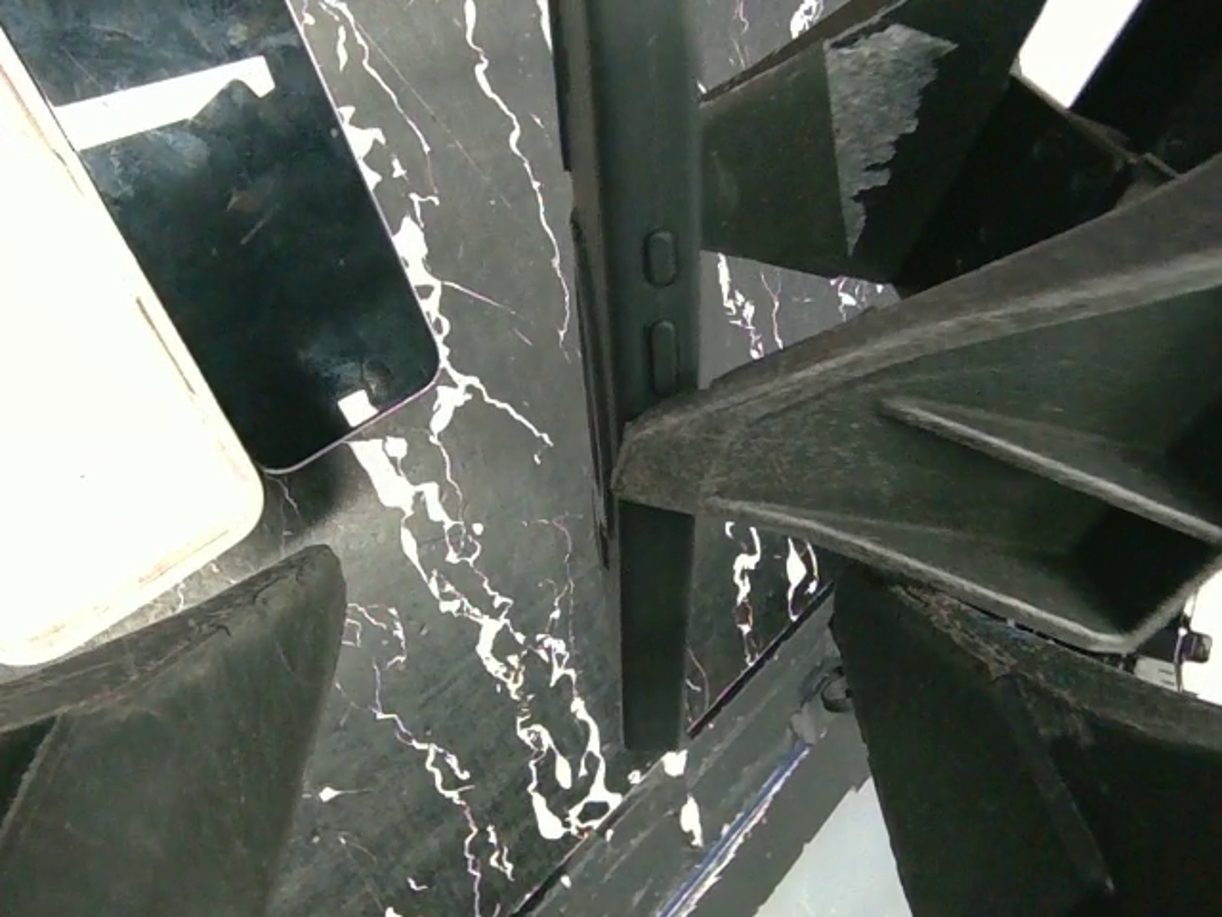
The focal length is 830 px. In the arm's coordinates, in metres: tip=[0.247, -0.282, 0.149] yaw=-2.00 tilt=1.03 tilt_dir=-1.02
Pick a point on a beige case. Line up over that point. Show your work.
Beige case: at (21, 440)
Going straight down, the gripper lands at: (586, 564)
Gap right in the image ≈ -0.068 m
Gap up in the image ≈ 0.021 m
Image right, in the arm's axes = (cos(yaw), sin(yaw)) = (cos(-2.00), sin(-2.00)) = (-0.416, -0.909)
Image up, in the arm's axes = (-sin(yaw), cos(yaw)) = (0.909, -0.416)
Move = gap right * image right + gap up * image up = -0.068 * (-0.416, -0.909) + 0.021 * (0.909, -0.416) = (0.047, 0.053) m
Target = tip + move = (0.247, -0.282) + (0.047, 0.053) = (0.294, -0.229) m
Distance to move = sqrt(0.047^2 + 0.053^2) = 0.071 m
Lined up before moving (within 0.02 m)? 0.071 >= 0.02, so no
